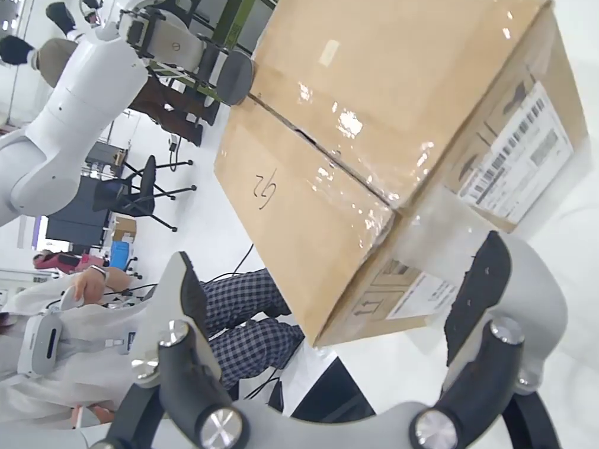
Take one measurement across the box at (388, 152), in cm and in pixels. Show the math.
Actual size ~ 36.8 cm
Edges: (222, 185), (583, 114)
Apparent size = sqrt((583 - 222)**2 + (185 - 114)**2) = 368 px
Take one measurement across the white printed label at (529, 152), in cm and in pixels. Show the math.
Actual size ~ 7.8 cm
Edges: (487, 211), (557, 113)
Apparent size = sqrt((557 - 487)**2 + (211 - 113)**2) = 120 px
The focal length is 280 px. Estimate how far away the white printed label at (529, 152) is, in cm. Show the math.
Depth = focal length * actual size / apparent size = 280 * 7.8 / 120 = 18.2 cm
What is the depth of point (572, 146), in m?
0.217
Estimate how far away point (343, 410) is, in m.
0.716
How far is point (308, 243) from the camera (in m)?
0.220
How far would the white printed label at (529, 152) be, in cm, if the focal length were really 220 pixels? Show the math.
Depth = focal length * actual size / apparent size = 220 * 7.8 / 120 = 14.3 cm
